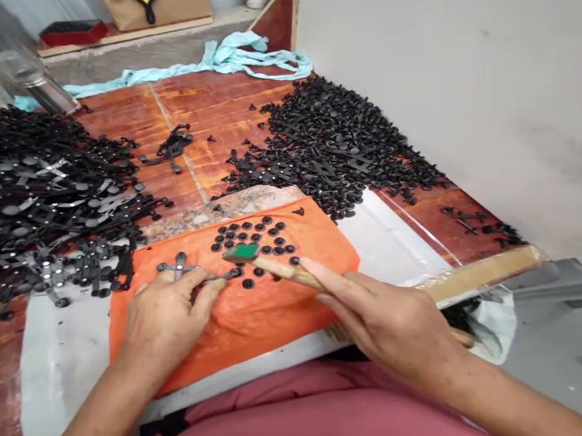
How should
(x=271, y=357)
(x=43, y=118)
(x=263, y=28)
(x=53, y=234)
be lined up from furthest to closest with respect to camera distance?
(x=263, y=28), (x=43, y=118), (x=53, y=234), (x=271, y=357)

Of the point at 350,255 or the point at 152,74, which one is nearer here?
the point at 350,255

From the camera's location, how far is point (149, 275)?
367mm

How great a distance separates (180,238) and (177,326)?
16.3 cm

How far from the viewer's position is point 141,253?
382 mm

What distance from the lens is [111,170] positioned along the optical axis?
413 millimetres

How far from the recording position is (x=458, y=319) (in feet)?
3.258

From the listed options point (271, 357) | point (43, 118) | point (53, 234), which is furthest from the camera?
point (43, 118)

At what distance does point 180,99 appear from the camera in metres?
0.548

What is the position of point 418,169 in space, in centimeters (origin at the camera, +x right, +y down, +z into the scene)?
(21.1, -11.2, 48.1)

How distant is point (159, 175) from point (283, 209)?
0.818 feet

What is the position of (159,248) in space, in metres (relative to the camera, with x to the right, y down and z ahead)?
(-0.194, 0.059, 0.385)

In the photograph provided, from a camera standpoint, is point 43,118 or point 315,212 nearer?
point 315,212

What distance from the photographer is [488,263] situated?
0.421m

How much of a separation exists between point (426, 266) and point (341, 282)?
20.0cm

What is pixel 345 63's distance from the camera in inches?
19.93

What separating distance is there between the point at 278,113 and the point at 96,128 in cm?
41.8

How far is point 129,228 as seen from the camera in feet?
1.237

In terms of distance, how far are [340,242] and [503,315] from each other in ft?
2.785

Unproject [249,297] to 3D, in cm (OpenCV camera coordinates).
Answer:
(-5.6, 13.0, 36.2)

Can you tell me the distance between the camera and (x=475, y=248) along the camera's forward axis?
43.5 cm

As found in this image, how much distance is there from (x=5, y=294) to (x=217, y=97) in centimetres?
59.6

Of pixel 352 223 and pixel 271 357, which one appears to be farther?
pixel 352 223
